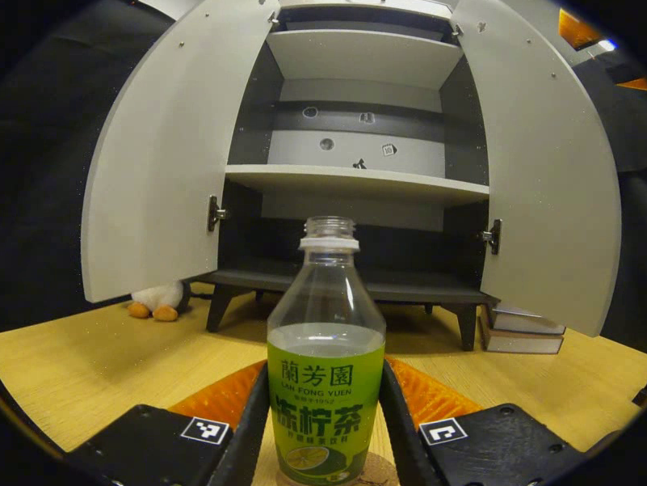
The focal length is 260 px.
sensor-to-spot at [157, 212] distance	24.9 cm
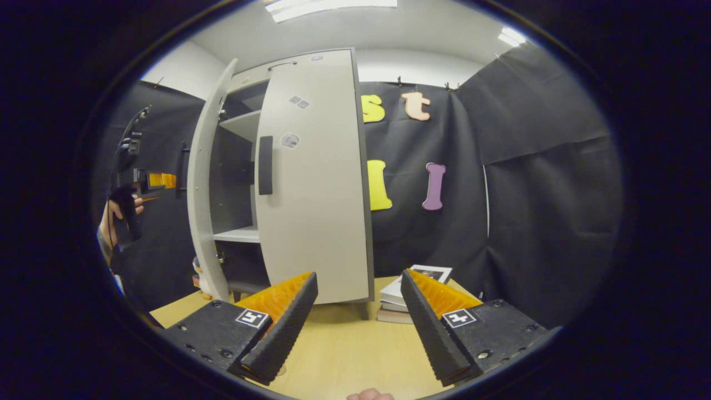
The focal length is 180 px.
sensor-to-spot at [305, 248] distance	39.0 cm
